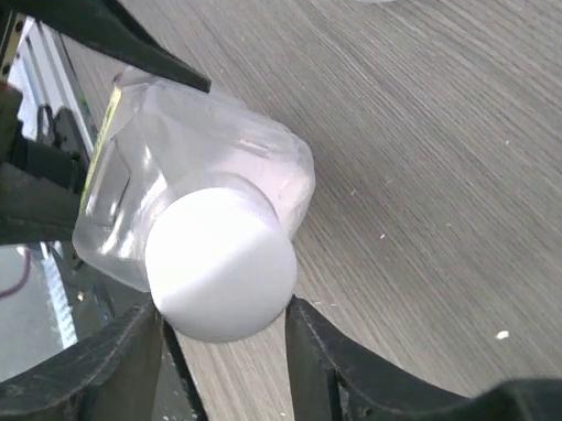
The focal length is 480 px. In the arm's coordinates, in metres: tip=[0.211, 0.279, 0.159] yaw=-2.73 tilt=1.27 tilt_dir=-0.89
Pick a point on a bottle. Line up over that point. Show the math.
Bottle: pixel (198, 193)
Where the gripper would land: (222, 304)
Gap right in the picture ≈ 0.015 m (measured in the arm's xy plane; from this camera angle, the point appears left of the landing spot)
Gap up in the picture ≈ 0.024 m
Picture right, in the arm's axes = (cos(yaw), sin(yaw)) = (cos(-2.73), sin(-2.73)) = (-0.916, -0.400)
Picture up, in the arm's axes = (-sin(yaw), cos(yaw)) = (0.400, -0.916)
Move = gap right × picture right + gap up × picture up = 0.015 × (-0.916, -0.400) + 0.024 × (0.400, -0.916) = (-0.004, -0.028) m
Target = tip + move = (0.211, 0.279) + (-0.004, -0.028) = (0.207, 0.251) m
Distance to move = √((-0.004)² + (-0.028)²) = 0.028 m
Lined up already (within 0.02 m)? 0.028 ≥ 0.02, so no
